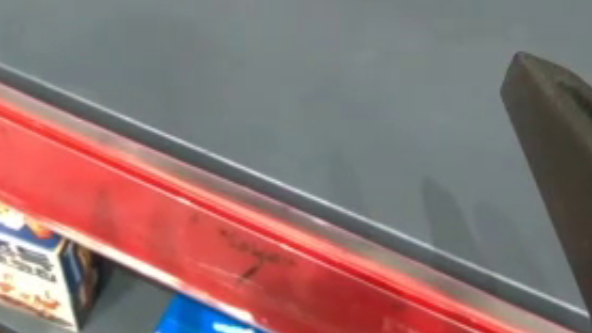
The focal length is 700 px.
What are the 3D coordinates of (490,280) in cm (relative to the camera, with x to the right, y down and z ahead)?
(6.0, 3.6, 23.8)

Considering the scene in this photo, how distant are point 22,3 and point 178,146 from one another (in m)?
0.093

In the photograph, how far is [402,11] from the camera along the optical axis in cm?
29.2

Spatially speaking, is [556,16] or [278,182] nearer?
[278,182]

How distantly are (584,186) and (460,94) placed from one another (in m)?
0.172

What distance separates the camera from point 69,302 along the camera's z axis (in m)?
0.537

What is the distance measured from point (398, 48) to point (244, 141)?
0.254 ft

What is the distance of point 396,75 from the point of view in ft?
0.901

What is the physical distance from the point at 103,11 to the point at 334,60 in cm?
9.5

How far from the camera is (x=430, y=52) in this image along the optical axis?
28.3 centimetres

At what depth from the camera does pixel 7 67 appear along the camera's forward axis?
0.249 m

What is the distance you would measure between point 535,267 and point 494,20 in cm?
10.7

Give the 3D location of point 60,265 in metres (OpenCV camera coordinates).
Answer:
(-0.172, 0.073, 0.497)

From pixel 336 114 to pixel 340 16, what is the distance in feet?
0.161

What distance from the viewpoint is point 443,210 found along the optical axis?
0.812 feet

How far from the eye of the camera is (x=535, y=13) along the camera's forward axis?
30.1 cm

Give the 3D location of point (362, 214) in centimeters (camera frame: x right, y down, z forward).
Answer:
(2.1, 1.6, 24.2)

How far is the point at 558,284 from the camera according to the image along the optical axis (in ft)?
0.783

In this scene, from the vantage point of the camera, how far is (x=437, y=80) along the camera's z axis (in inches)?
10.87
